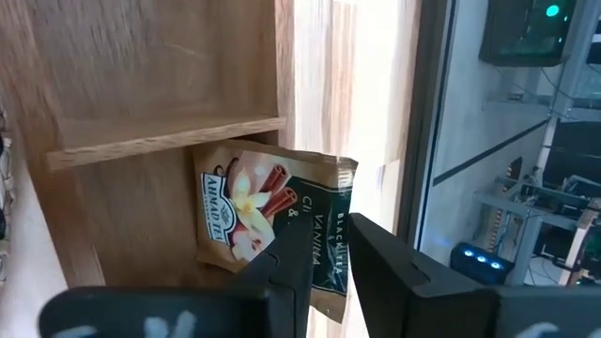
- Compute the depth of point [138, 145] in camera coordinates. Use meters. Return JSON.
- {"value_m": 0.082}
- So how far away from us is point [31, 102] in this picture? Use meters. Return JSON.
- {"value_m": 0.067}
- Estimate the extra distance from the camera to point [230, 145] compared with point [502, 313]. Use meters. Return JSON.
- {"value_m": 0.082}
